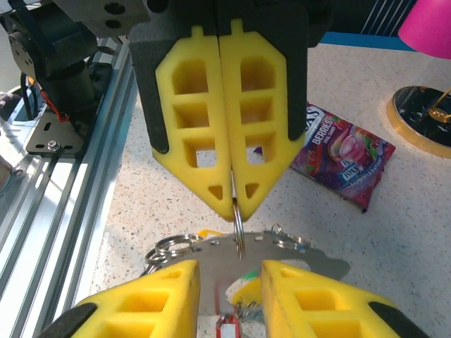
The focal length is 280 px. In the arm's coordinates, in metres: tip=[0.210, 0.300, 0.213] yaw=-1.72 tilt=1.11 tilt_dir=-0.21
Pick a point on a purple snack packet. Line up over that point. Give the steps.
Purple snack packet: at (342, 158)
Going straight down, the gripper lands: below the picture
Gap right in the picture ≈ 0.173 m
Gap up in the picture ≈ 0.204 m
Picture right, in the arm's axes = (cos(yaw), sin(yaw)) = (cos(-1.72), sin(-1.72)) = (-0.149, -0.989)
Picture up, in the arm's axes = (-sin(yaw), cos(yaw)) = (0.989, -0.149)
Move = gap right × picture right + gap up × picture up = 0.173 × (-0.149, -0.989) + 0.204 × (0.989, -0.149) = (0.176, -0.201) m
Goal = tip + move = (0.210, 0.300) + (0.176, -0.201) = (0.386, 0.099) m
Length of the move = √(0.176² + (-0.201)²) = 0.267 m
Lined up before moving (within 0.02 m)? 0.267 ≥ 0.02, so no
